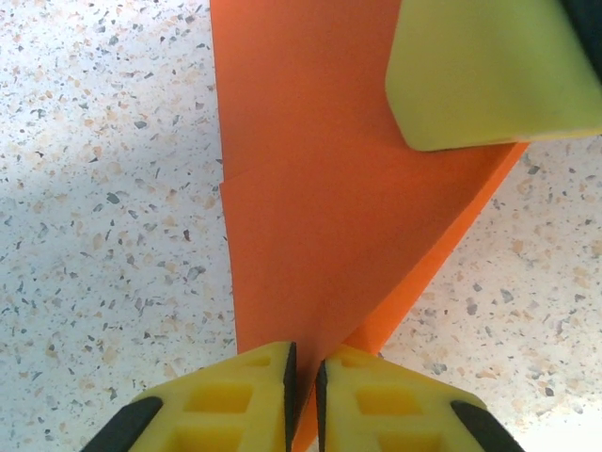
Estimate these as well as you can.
> Say the depth of the spot at x=525, y=220.
The depth is 101mm.
> Say the depth of the paper @ x=320, y=187.
The depth is 105mm.
> Say the depth of the spot at x=411, y=359.
The depth is 100mm.
> Say the depth of the spot at x=480, y=175.
The depth is 98mm.
> Say the depth of the spot at x=38, y=180.
The depth is 126mm.
